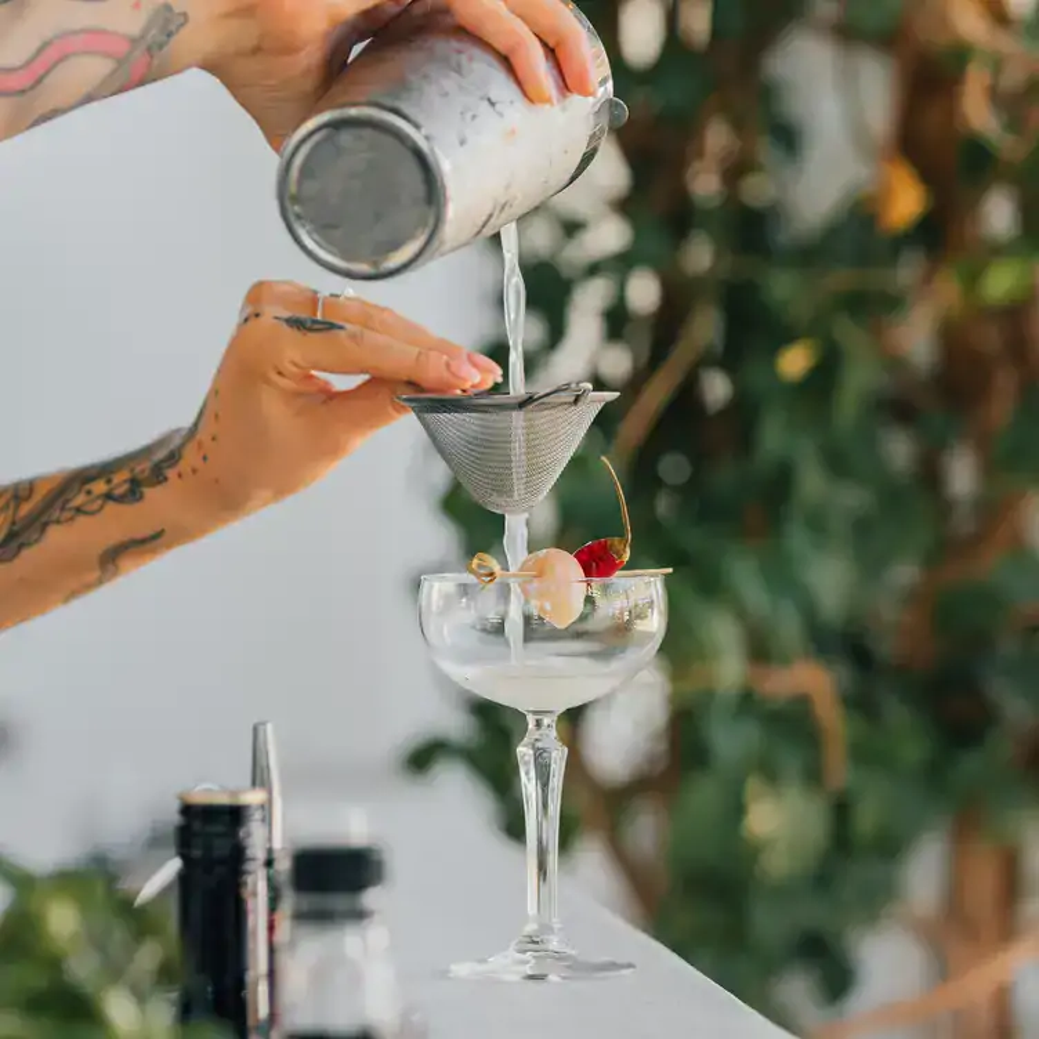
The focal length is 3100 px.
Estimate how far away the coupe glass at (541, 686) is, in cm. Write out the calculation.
Edge pixels: (534, 580), (539, 980)
Real size ≈ 15.4 cm
Apparent size = √((539 − 534)² + (980 − 580)²) = 400 px
Distance from the camera = focal length × real size ÷ apparent size = 3100 × 15.4 ÷ 400 = 119.3 cm
